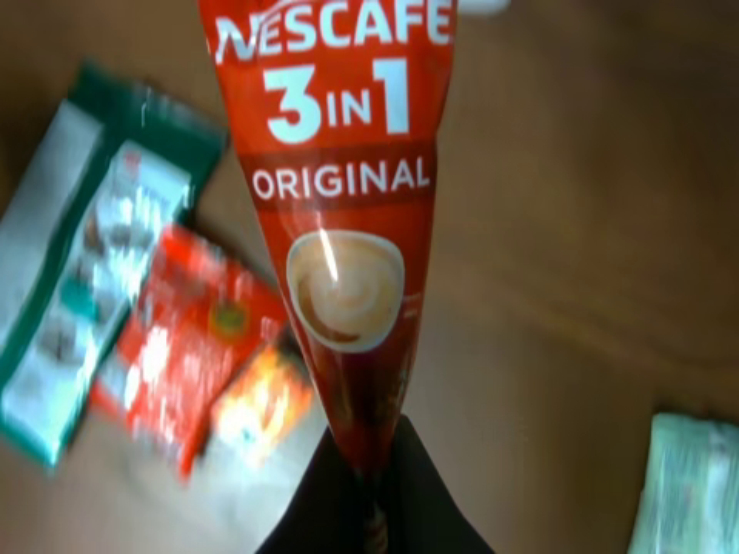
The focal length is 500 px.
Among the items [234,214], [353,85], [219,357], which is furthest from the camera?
[234,214]

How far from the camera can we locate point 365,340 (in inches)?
2.80

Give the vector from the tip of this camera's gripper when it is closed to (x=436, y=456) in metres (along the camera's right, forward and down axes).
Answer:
(0.054, 0.291, 0.104)

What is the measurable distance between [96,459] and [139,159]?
0.25 meters

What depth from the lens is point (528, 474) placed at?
381 millimetres

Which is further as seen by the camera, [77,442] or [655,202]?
[77,442]

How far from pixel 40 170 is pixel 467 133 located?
33.2 cm

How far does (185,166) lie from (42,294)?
0.516 feet

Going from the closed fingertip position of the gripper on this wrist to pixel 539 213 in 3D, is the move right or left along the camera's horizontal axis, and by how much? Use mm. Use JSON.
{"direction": "right", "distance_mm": 127}

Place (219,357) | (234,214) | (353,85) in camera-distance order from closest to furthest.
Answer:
(353,85), (219,357), (234,214)

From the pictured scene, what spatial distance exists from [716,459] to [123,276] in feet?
1.47

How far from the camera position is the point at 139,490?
0.41 metres

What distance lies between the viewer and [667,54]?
1.162 ft

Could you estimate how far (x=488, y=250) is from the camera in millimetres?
372

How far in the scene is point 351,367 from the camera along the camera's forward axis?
0.236ft

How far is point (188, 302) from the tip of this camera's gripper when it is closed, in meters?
0.30

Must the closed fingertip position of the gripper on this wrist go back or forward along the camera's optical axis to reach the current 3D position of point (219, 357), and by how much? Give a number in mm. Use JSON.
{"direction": "forward", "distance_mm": 264}

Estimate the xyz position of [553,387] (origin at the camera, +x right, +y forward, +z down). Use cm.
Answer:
(13.7, 37.5, 8.2)

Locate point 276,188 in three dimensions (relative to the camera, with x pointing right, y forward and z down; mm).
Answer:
(-13, 67, -12)

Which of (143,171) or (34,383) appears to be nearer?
(143,171)

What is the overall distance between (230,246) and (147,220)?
64 mm

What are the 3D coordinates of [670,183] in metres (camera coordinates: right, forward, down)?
(0.215, 0.359, -0.067)

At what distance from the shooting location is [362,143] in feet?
0.21

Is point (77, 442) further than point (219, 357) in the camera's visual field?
Yes

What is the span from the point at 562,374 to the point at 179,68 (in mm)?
374

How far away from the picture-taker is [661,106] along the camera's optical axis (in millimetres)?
357

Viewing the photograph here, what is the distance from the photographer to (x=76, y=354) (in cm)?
38.4
